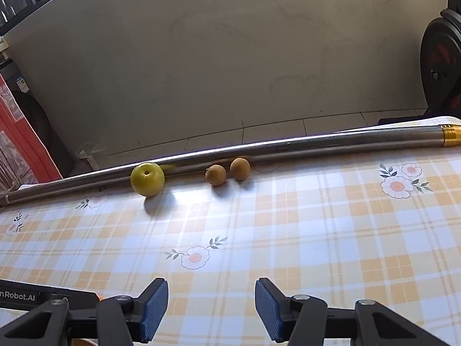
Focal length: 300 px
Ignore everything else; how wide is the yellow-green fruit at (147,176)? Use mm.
46
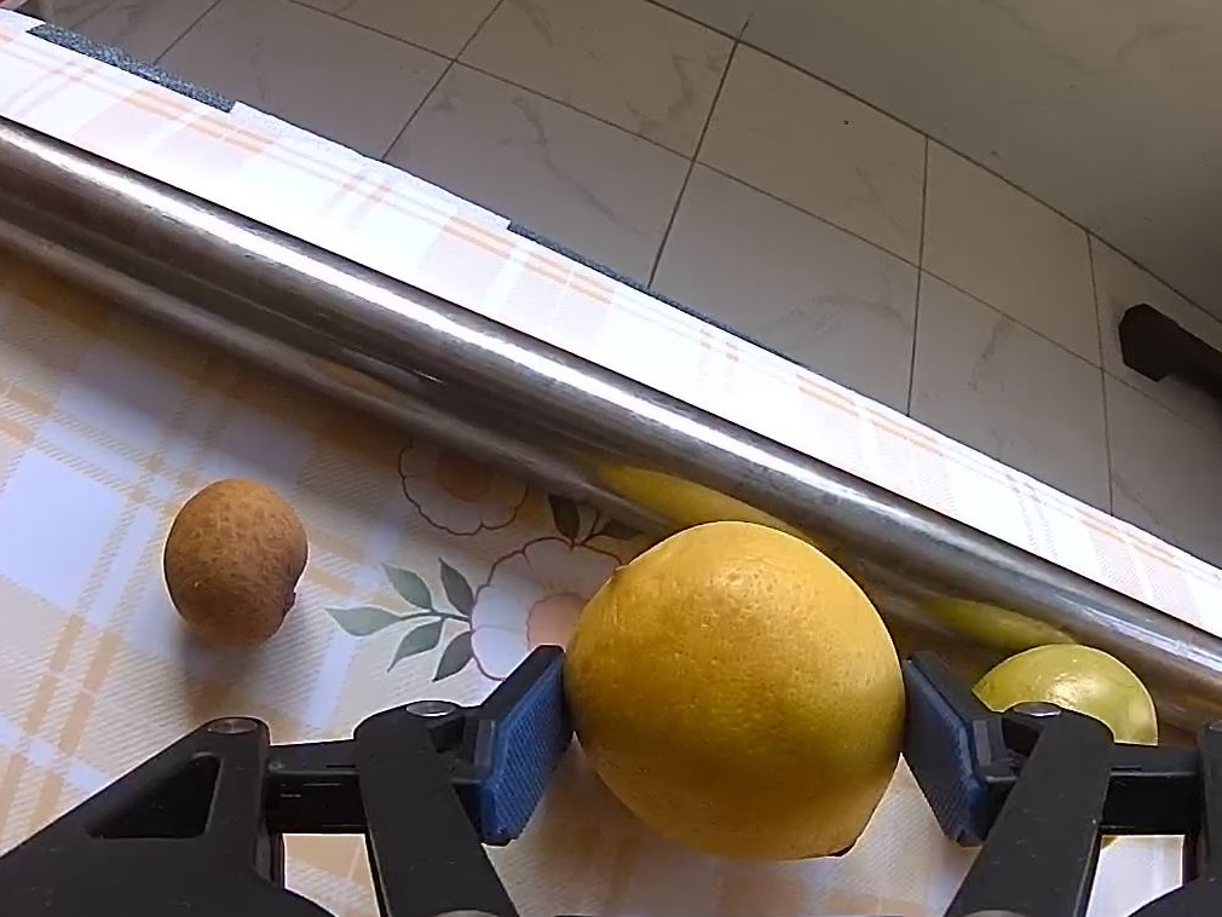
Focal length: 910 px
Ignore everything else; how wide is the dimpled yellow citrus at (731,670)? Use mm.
52
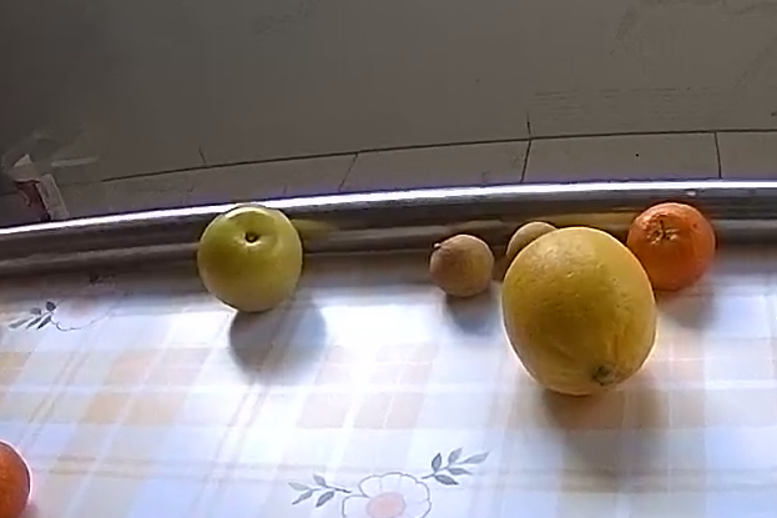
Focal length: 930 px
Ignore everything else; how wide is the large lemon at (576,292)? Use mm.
53
